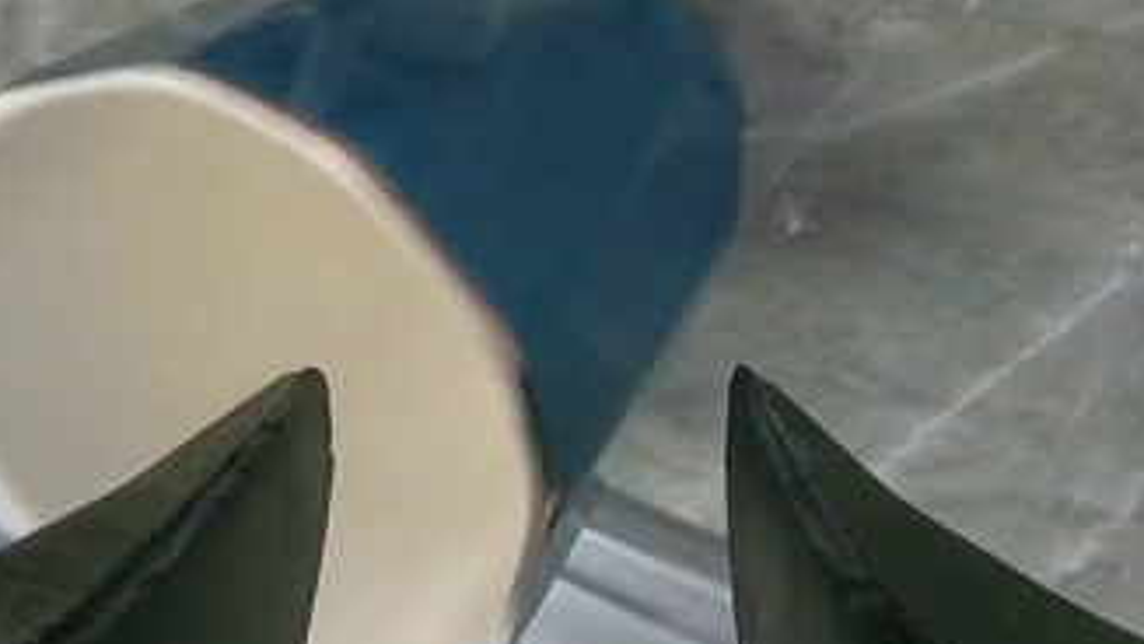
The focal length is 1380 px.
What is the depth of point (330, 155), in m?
0.135
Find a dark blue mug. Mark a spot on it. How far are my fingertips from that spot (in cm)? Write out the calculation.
Where the fingertips would meet: pixel (520, 411), depth ≈ 14.9 cm
Dark blue mug: pixel (428, 169), depth ≈ 14.1 cm
Forward = object depth - fingertip depth = 14.1 - 14.9 = -0.8 cm
Right of the fingertips ≈ -0.9 cm
Down from the fingertips ≈ -2.6 cm
Total distance = √(forward² + right² + down²) = √((-0.8)² + (-0.9)² + (-2.6)²) = 2.9 cm
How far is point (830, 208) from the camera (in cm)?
23.8
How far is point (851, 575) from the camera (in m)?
0.090
